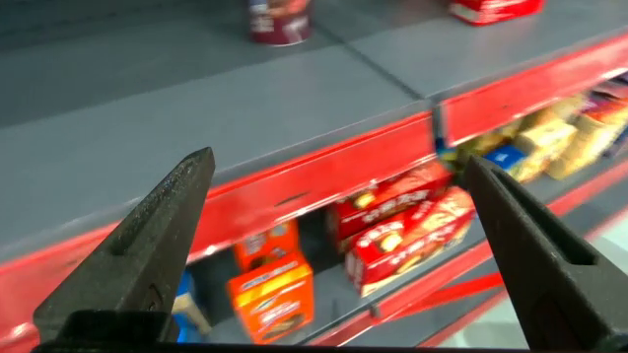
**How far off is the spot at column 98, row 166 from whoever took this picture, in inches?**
Estimated at 8.4 in.

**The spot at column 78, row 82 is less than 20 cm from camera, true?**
No

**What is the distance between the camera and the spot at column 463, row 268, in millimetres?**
Roughly 644 mm from the viewpoint.

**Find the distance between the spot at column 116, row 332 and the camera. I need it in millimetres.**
62 mm or so.

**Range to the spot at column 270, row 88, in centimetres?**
27.6 cm or so.

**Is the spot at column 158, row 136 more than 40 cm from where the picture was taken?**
No

